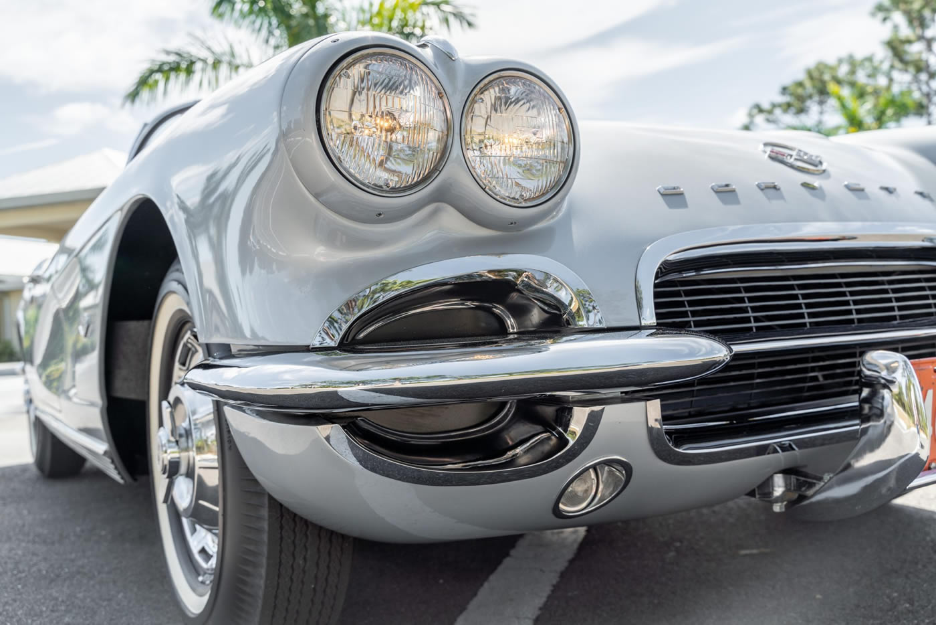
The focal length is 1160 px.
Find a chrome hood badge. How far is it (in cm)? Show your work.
Location: (793, 157)
Edges: (761, 145), (825, 168)
Apparent span = sqrt((825 - 761)^2 + (168 - 145)^2) = 68 px
Actual span ≈ 8.9 cm
Depth = focal length * actual span / apparent span = 1160 * 8.9 / 68 = 151.8 cm
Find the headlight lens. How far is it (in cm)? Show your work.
Location: (385, 121)
Edges: (358, 53), (411, 190)
Apparent span = sqrt((411 - 358)^2 + (190 - 53)^2) = 147 px
Actual span ≈ 14.7 cm
Depth = focal length * actual span / apparent span = 1160 * 14.7 / 147 = 116.0 cm
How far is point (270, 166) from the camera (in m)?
1.176
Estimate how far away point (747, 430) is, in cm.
133.8
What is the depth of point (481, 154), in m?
1.208
